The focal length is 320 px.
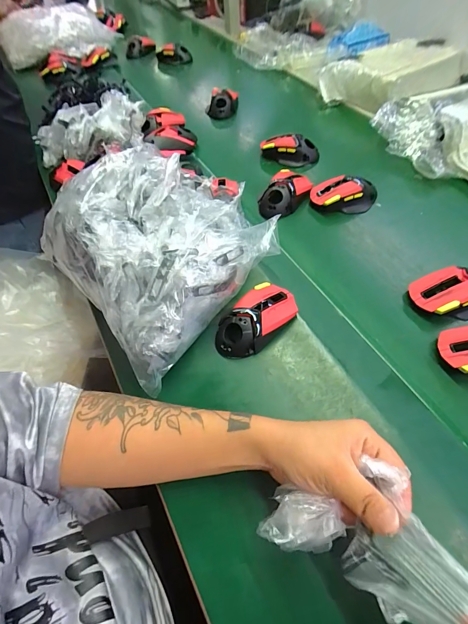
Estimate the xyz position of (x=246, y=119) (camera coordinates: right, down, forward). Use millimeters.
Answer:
(38, -593, 986)

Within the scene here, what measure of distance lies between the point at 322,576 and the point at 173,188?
1.558 ft

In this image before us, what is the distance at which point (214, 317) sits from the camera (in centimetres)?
44.2

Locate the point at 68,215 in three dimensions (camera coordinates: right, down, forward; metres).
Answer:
(-0.199, -0.115, 0.385)

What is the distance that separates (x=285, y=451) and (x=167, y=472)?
0.392ft

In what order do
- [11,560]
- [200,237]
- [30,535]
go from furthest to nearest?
[200,237]
[30,535]
[11,560]

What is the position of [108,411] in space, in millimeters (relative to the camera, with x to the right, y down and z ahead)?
(-126, 100, 320)

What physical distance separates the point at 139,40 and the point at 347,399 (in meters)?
1.148

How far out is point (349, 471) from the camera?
0.267 metres

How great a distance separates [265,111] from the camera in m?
0.951

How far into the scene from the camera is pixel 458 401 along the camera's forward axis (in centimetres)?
36.6

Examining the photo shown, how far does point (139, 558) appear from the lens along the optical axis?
36.3 centimetres

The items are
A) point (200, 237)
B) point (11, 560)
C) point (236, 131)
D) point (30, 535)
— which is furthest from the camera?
point (236, 131)

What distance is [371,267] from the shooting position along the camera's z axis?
0.481 metres

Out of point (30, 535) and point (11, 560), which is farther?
point (30, 535)

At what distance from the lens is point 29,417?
295 millimetres

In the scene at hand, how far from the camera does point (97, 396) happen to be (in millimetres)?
335

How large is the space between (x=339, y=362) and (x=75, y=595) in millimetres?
344

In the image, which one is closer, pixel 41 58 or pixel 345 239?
pixel 345 239

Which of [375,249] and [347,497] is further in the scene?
[375,249]

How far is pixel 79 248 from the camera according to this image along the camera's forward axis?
37.7 cm

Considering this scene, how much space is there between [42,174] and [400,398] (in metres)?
0.762

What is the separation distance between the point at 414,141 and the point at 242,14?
2.643ft
